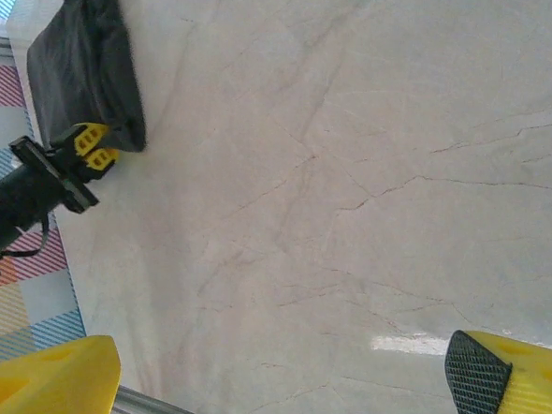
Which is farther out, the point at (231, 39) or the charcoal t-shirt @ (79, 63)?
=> charcoal t-shirt @ (79, 63)
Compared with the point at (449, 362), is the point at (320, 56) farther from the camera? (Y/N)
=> Y
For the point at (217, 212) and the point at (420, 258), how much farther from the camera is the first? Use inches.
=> 5.2
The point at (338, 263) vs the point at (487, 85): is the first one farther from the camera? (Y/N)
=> Y
